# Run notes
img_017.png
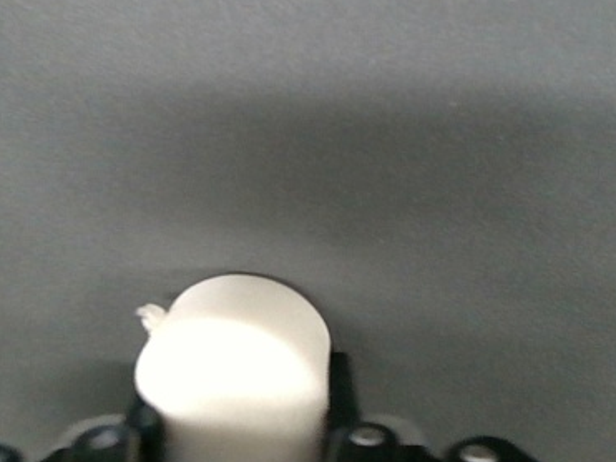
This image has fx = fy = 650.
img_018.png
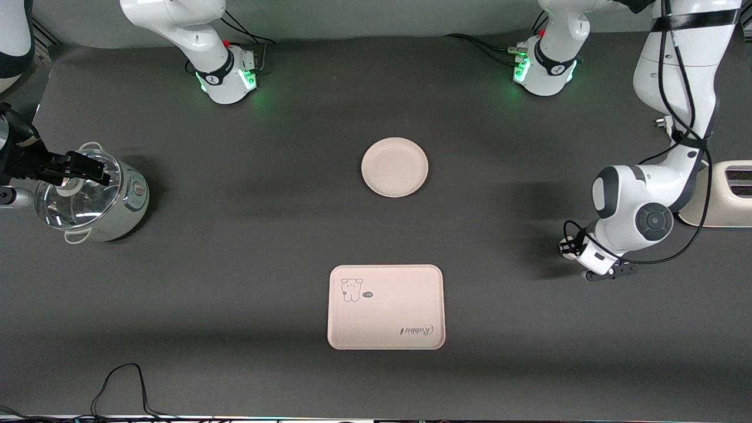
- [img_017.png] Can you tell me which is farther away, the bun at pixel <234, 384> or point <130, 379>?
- point <130, 379>
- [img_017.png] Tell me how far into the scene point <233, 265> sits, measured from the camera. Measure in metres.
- roughly 0.153 metres
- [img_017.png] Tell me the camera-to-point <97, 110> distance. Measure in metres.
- roughly 0.141 metres
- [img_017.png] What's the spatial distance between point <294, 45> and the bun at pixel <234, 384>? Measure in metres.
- roughly 0.071 metres
